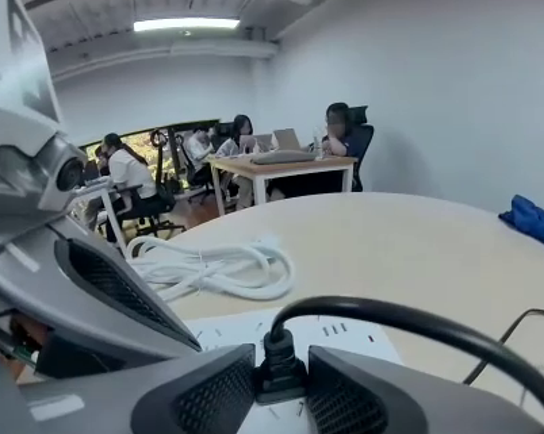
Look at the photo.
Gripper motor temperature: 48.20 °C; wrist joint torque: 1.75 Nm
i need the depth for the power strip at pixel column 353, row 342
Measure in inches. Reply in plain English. The camera is separated from the power strip at pixel column 353, row 342 by 4.1 in.
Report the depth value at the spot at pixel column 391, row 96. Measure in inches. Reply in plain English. The spot at pixel column 391, row 96 lies at roughly 54.2 in from the camera.
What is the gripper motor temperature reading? The gripper motor temperature is 48.20 °C.
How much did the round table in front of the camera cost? I can't tell the table's price from a photo.
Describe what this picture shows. A robot gripper holds a black plug above a white power strip on a pale round table with a coiled white cable, while several people sit at desks in the office behind.
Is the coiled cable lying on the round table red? No, it's white.
